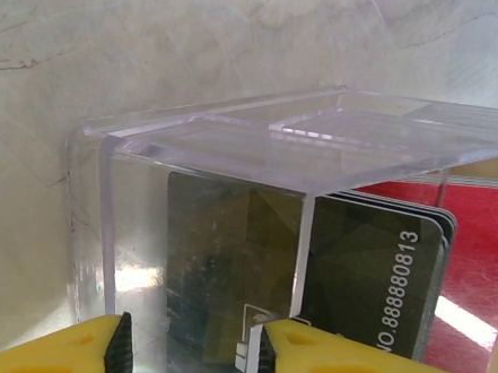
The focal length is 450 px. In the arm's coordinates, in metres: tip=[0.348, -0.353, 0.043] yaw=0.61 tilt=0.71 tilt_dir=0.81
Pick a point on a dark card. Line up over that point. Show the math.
Dark card: at (209, 271)
Going straight down, the gripper lands at: (130, 292)
Error right in the image ~ 0.012 m
Error up in the image ~ 0.008 m
Image right, in the arm's axes = (cos(yaw), sin(yaw)) = (cos(0.61), sin(0.61)) = (0.820, 0.573)
Image up, in the arm's axes = (-sin(yaw), cos(yaw)) = (-0.573, 0.820)
Move = error right * image right + error up * image up = 0.012 * (0.820, 0.573) + 0.008 * (-0.573, 0.820) = (0.005, 0.013) m
New position = tip + move = (0.348, -0.353) + (0.005, 0.013) = (0.353, -0.340) m
Distance to move = sqrt(0.005**2 + 0.013**2) = 0.014 m
Lined up to begin with (within 0.02 m)? 0.014 < 0.02, so yes
